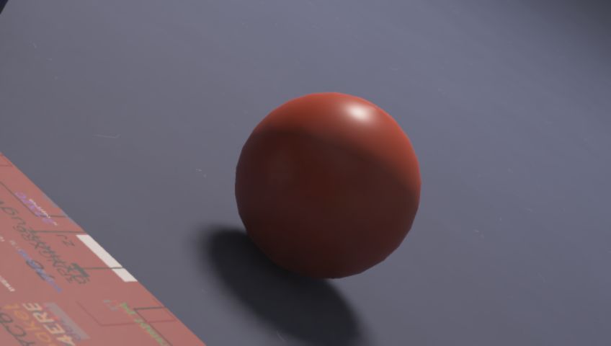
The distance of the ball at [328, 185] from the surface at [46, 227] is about 0.133 meters.
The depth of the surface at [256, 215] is 0.455 meters.
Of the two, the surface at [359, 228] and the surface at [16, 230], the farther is the surface at [359, 228].
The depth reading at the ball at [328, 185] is 0.444 meters.
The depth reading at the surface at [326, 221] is 0.446 meters.
